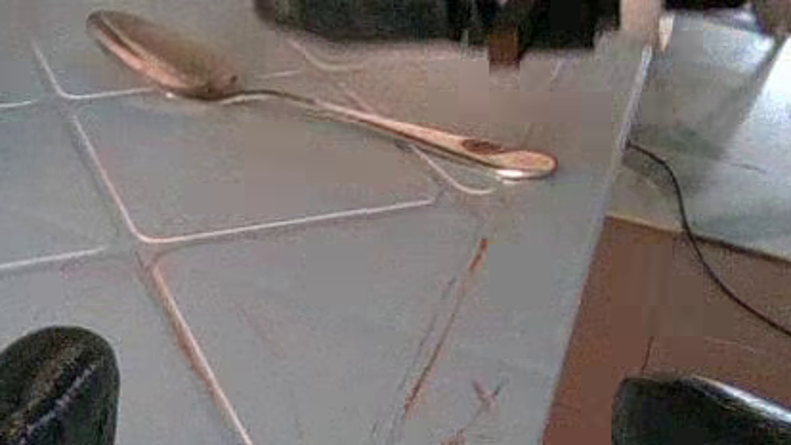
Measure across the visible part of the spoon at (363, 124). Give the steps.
Real size ≈ 18.1 cm
Opposite edges: (88, 32), (524, 179)
Size in pixels = √((524 − 88)² + (179 − 32)²) = 460 px
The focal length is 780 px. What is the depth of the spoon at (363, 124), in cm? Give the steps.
Distance from the camera = focal length × real size ÷ size in pixels = 780 × 18.1 ÷ 460 = 30.7 cm
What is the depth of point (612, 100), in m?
0.318
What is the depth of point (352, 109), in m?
0.306
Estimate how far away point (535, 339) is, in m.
0.213
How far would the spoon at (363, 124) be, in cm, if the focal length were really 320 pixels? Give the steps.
Distance from the camera = focal length × real size ÷ size in pixels = 320 × 18.1 ÷ 460 = 12.6 cm
